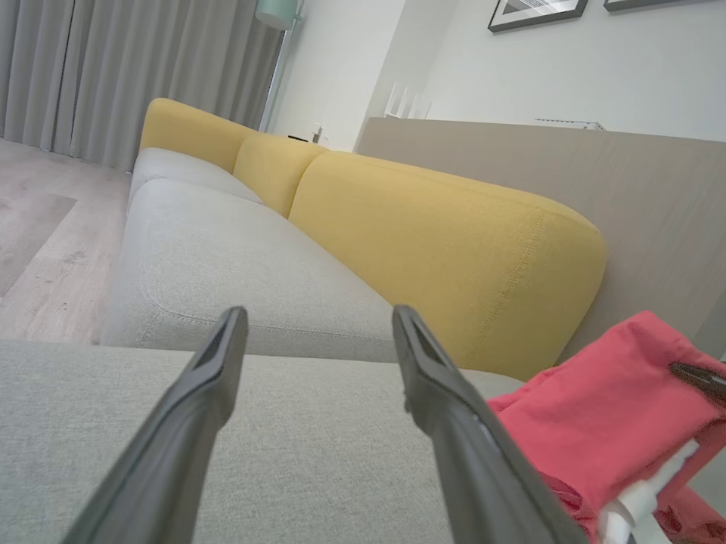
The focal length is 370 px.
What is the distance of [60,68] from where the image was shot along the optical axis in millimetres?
2489

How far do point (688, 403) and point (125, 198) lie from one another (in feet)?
8.466

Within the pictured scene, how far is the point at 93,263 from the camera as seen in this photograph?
1.189 m

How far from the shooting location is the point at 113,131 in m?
2.796

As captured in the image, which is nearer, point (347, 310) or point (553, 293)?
point (347, 310)

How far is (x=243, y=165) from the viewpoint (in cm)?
233.4

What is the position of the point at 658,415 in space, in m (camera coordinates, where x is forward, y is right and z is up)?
(0.311, 0.235, -0.115)

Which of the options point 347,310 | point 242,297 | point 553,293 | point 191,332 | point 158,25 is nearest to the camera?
point 191,332

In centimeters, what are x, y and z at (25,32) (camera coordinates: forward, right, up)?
(232.0, -240.4, 173.5)

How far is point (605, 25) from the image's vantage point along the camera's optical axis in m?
1.280

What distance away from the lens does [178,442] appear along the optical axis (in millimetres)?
59

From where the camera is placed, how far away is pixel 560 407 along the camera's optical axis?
1.056ft

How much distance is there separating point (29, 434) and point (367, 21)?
7.634ft

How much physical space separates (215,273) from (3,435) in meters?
0.423

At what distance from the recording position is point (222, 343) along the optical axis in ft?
0.274

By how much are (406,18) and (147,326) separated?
1.882 meters

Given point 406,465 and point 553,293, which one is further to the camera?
point 553,293

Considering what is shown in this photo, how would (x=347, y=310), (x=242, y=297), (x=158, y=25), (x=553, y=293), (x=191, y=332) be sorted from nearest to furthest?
(x=191, y=332) → (x=242, y=297) → (x=347, y=310) → (x=553, y=293) → (x=158, y=25)

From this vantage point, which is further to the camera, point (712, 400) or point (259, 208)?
point (259, 208)

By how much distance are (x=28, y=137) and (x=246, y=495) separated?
11.794 feet

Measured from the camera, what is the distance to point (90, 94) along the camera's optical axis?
264.3 cm

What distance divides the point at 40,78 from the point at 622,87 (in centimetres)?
351.7

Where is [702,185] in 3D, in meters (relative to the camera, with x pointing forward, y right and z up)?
(0.786, 0.664, 0.169)
